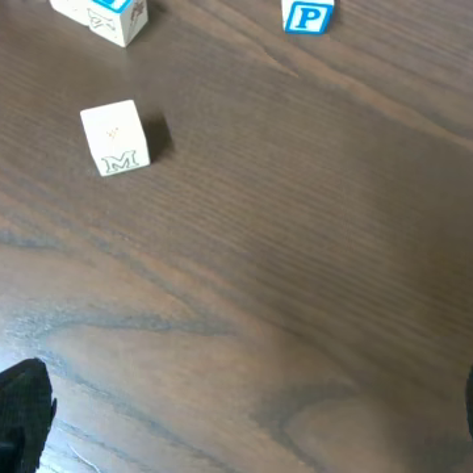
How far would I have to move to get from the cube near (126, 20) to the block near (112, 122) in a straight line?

about 8.1 centimetres

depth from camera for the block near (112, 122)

about 23.9 centimetres

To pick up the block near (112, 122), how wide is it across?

about 3.0 centimetres

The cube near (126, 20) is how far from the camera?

about 27.0 centimetres

